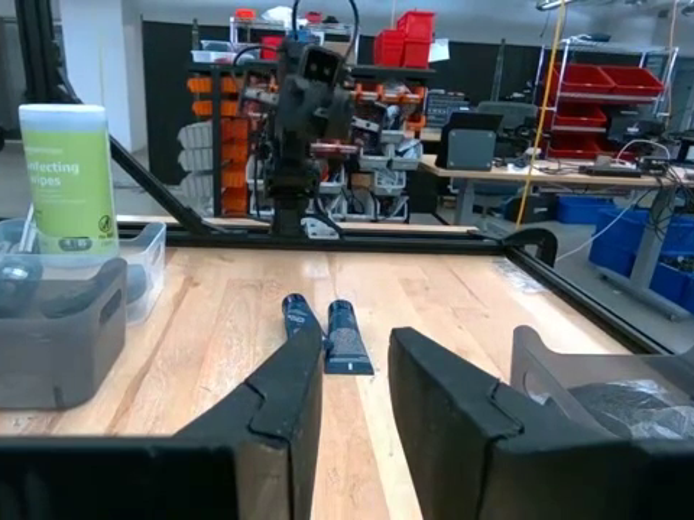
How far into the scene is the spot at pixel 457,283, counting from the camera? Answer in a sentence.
Seen from the camera, the spot at pixel 457,283 lies at a depth of 65.7 cm.

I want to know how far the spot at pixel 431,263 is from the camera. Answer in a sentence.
Relative to the camera, the spot at pixel 431,263 sits at a depth of 72.8 cm.

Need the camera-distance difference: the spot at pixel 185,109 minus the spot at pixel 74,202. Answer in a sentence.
The spot at pixel 185,109 is more remote from the camera than the spot at pixel 74,202 by 298.1 cm.

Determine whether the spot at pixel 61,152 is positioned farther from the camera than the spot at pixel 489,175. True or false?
False

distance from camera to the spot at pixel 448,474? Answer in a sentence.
The scene depth at the spot at pixel 448,474 is 7.1 cm.

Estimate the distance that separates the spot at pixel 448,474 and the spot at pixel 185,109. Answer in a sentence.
The Euclidean distance from the spot at pixel 448,474 to the spot at pixel 185,109 measures 389.9 cm.

